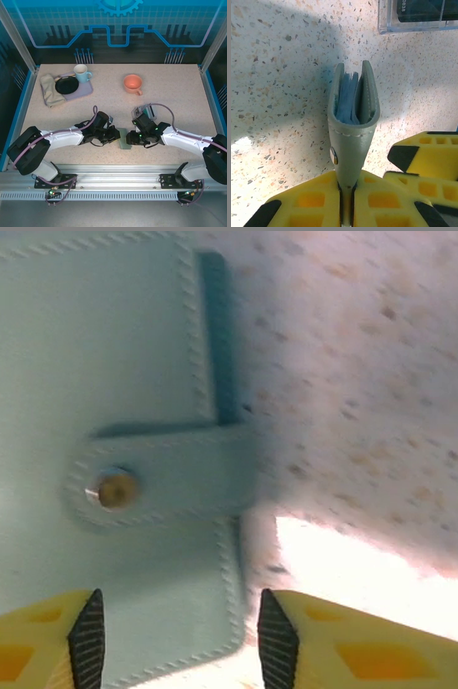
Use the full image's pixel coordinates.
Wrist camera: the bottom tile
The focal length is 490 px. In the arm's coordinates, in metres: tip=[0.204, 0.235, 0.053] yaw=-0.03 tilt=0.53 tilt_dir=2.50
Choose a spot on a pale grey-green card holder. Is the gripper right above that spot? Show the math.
Pale grey-green card holder: pixel (24, 380)
Going straight down, the gripper lands at: (229, 559)
Error right in the picture ≈ -0.033 m
Error up in the picture ≈ 0.045 m
Picture right, in the arm's axes = (cos(yaw), sin(yaw)) = (cos(-0.03), sin(-0.03)) = (1.000, -0.030)
Picture up, in the arm's axes = (-sin(yaw), cos(yaw)) = (0.030, 1.000)
Move = error right * picture right + error up * picture up = -0.033 * (1.000, -0.030) + 0.045 * (0.030, 1.000) = (-0.032, 0.046) m
Target = tip + move = (0.204, 0.235) + (-0.032, 0.046) = (0.172, 0.281) m
Length of the move = sqrt((-0.032)^2 + 0.046^2) = 0.056 m
Lined up (within 0.02 m)? 0.056 >= 0.02, so no
